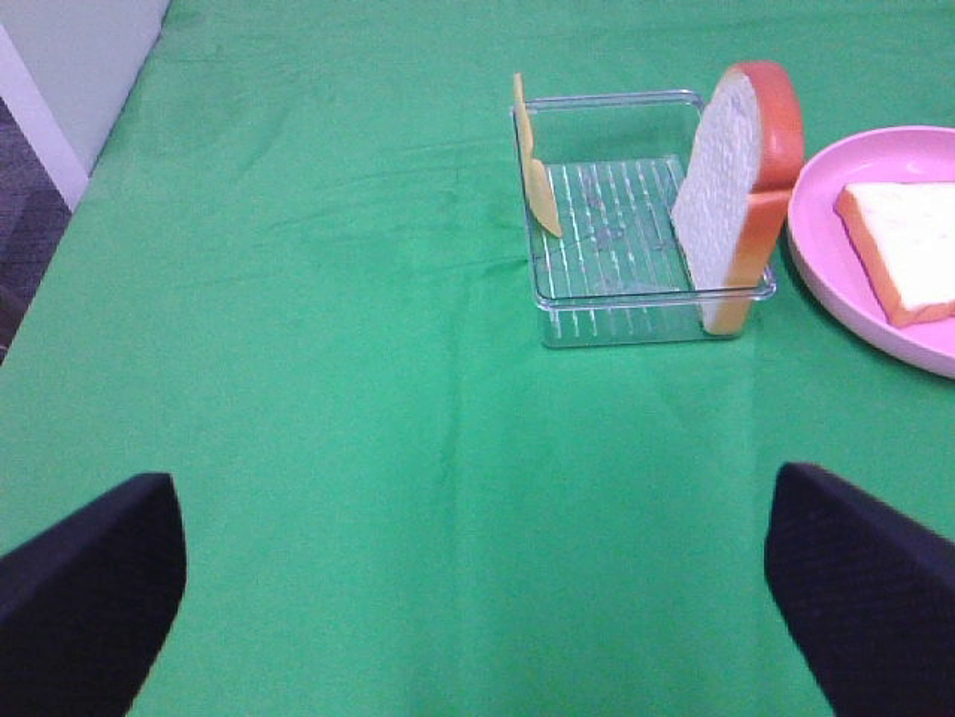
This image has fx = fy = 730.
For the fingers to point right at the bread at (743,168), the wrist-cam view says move up.
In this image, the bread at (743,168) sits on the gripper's right.
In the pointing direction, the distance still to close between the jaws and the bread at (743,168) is 0.274 metres.
